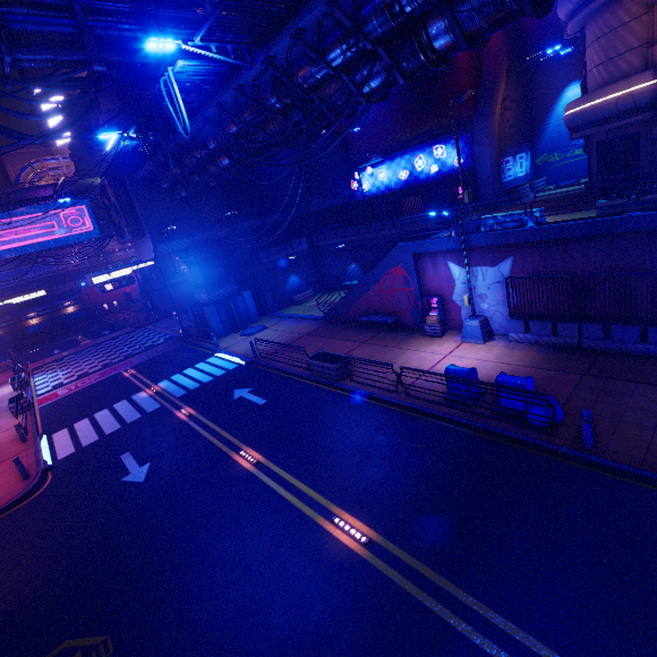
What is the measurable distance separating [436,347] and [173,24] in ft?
58.0

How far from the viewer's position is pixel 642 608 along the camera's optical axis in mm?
6368

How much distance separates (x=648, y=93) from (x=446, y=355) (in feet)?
40.5

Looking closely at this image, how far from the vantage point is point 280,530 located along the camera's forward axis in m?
9.61

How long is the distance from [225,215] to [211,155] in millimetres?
9779

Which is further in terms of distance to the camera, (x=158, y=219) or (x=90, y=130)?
(x=158, y=219)

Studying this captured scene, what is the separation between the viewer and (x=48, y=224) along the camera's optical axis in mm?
35391

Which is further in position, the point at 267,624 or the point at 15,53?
the point at 15,53

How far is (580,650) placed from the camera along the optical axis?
19.8 feet

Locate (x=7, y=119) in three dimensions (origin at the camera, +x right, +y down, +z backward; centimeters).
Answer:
(-6624, -4313, -7115)

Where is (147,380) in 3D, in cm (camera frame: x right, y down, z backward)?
(-1198, 338, -2360)

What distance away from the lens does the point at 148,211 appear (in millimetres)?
23495

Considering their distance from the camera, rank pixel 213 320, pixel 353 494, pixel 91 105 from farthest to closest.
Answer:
pixel 213 320 → pixel 91 105 → pixel 353 494

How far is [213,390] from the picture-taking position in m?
19.3

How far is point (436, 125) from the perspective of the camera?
28051 millimetres

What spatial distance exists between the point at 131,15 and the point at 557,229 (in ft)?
58.1

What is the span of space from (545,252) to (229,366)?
17.3m

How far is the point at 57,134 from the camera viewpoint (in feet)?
39.5

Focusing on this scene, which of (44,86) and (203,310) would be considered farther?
(203,310)

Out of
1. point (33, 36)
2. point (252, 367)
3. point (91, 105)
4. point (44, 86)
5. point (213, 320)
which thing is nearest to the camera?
point (33, 36)

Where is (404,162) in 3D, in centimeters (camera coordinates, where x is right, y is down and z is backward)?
(636, -1397, -3038)

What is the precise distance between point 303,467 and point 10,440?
1828 cm

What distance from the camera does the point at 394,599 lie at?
7.38 m
